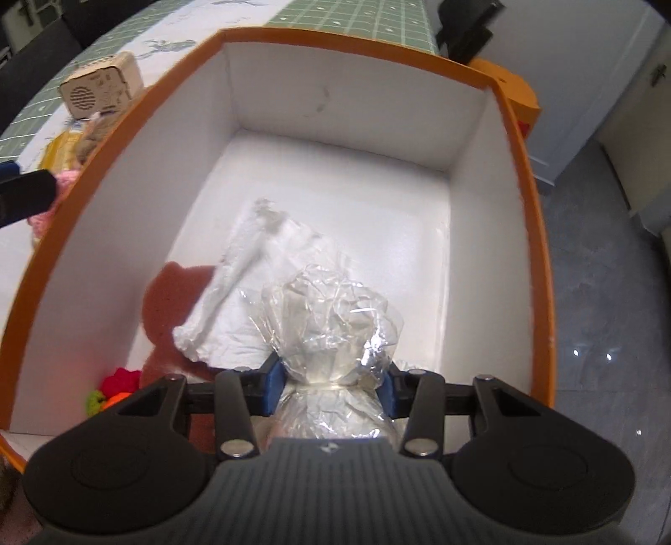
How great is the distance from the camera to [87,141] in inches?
7.88

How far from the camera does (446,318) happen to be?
214 millimetres

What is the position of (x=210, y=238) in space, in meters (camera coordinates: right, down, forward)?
(-0.092, -0.033, 0.229)

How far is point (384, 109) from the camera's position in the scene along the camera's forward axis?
0.225m

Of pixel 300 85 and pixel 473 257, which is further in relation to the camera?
pixel 300 85

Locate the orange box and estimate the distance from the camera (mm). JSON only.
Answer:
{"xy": [541, 260], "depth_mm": 110}

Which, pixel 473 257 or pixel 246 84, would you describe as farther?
pixel 246 84

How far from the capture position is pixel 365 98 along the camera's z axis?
0.719 ft

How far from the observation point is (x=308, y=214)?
24.3 centimetres

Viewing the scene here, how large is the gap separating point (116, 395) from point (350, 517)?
0.172 m

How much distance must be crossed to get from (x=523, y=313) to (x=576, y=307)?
1.389 m

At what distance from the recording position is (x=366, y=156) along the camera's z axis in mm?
272

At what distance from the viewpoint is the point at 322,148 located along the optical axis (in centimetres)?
27.2

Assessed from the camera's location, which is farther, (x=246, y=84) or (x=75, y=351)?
(x=246, y=84)

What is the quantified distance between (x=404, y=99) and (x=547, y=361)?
0.689ft

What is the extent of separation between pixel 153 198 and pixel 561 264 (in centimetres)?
152.2

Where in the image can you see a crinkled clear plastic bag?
(331, 319)

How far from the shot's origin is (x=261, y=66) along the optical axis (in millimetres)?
204

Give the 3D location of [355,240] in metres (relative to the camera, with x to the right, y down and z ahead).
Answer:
(0.018, -0.031, 0.238)
